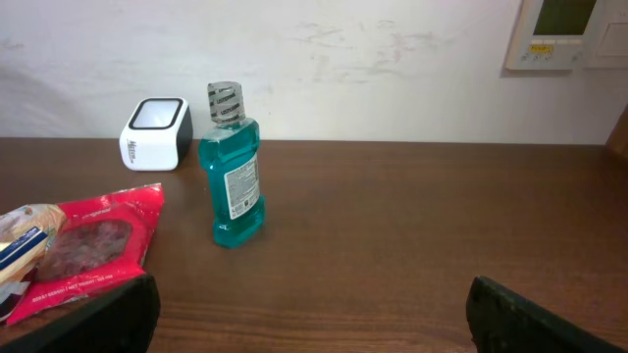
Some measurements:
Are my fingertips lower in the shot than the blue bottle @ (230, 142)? yes
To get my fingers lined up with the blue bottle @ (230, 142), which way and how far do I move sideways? left: 7.8 centimeters
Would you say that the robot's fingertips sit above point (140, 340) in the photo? yes
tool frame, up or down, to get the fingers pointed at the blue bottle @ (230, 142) down
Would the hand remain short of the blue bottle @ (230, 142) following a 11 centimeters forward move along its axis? yes
